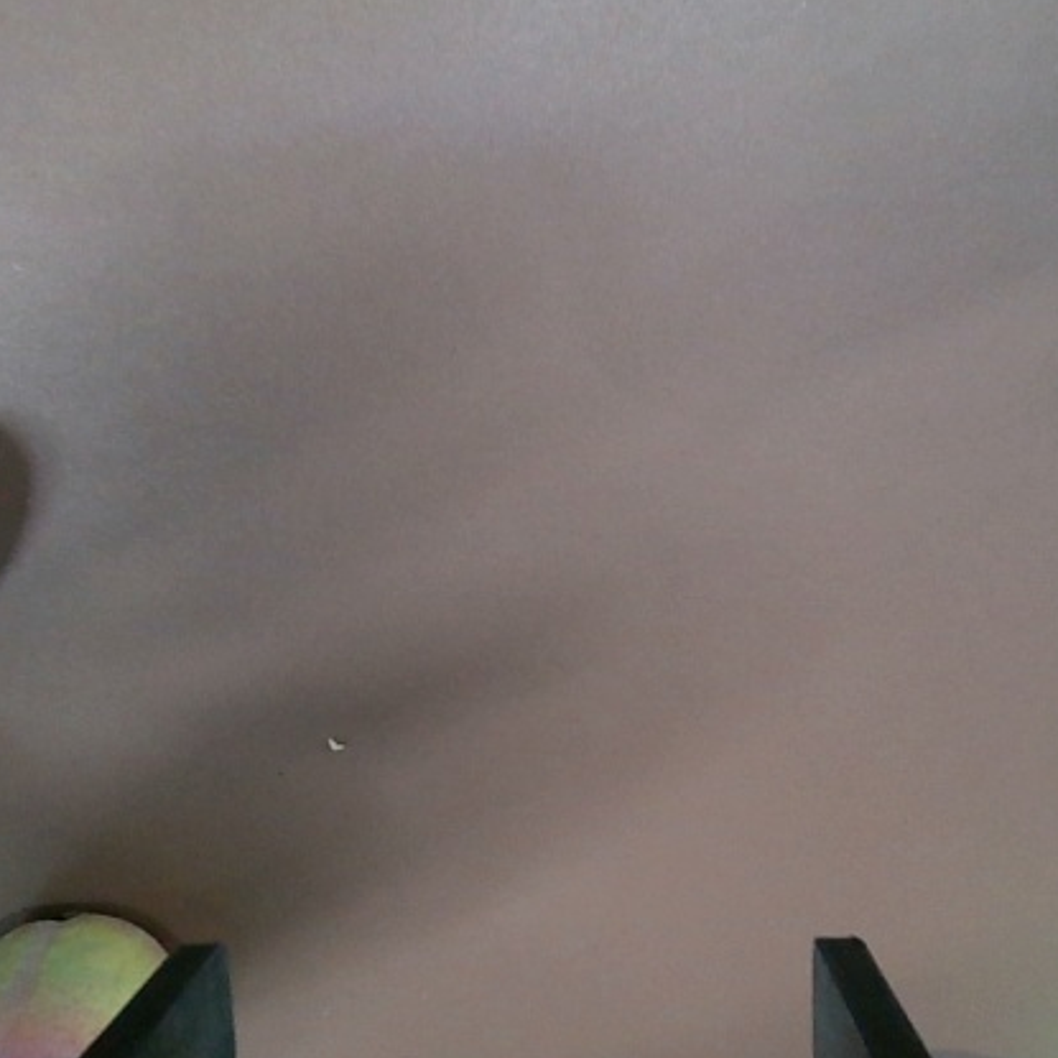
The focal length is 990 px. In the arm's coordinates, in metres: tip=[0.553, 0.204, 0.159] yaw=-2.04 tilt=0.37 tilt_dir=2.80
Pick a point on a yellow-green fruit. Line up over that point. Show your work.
Yellow-green fruit: pixel (34, 998)
Where the gripper would land: (519, 547)
Gap right in the picture ~ -0.164 m
Gap up in the picture ~ -0.136 m
Picture right, in the arm's axes = (cos(yaw), sin(yaw)) = (cos(-2.04), sin(-2.04)) = (-0.452, -0.892)
Picture up, in the arm's axes = (-sin(yaw), cos(yaw)) = (0.892, -0.452)
Move = gap right * picture right + gap up * picture up = -0.164 * (-0.452, -0.892) + (-0.136) * (0.892, -0.452) = (-0.047, 0.208) m
Goal = tip + move = (0.553, 0.204) + (-0.047, 0.208) = (0.506, 0.412) m
Length of the move = sqrt((-0.047)**2 + 0.208**2) = 0.213 m
Lined up to begin with (within 0.02 m)? 0.213 >= 0.02, so no
